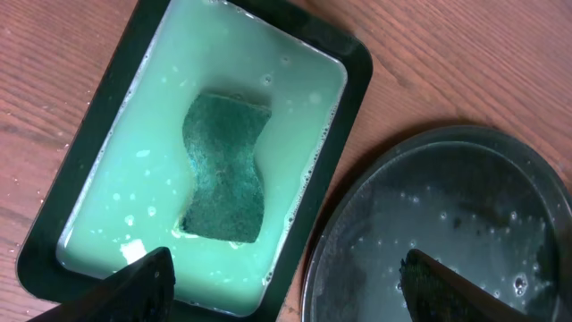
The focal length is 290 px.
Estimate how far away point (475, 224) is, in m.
0.33
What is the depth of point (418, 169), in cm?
30.5
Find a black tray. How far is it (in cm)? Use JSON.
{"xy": [54, 284], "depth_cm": 20.7}
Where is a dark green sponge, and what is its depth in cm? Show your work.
Pixel: (225, 121)
Endpoints: (218, 238), (228, 97)
Apparent size = sqrt((228 - 218)^2 + (238 - 97)^2) = 141 px
Actual size ≈ 11.2 cm
Depth = focal length * actual size / apparent size = 290 * 11.2 / 141 = 23.0 cm
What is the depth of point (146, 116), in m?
0.24
